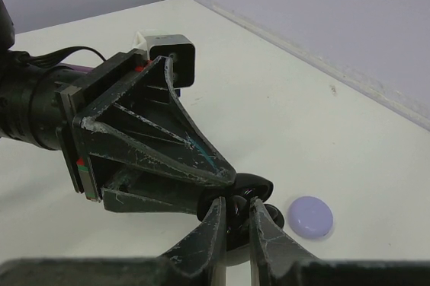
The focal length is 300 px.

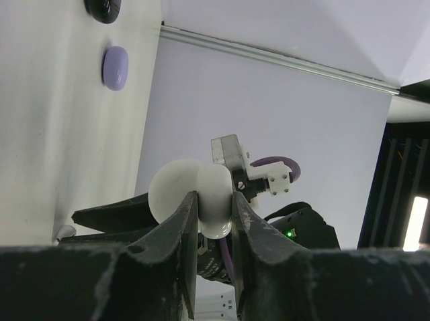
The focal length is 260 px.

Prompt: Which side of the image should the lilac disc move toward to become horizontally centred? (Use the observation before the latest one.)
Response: left

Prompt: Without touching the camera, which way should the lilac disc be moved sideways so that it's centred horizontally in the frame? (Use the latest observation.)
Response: right

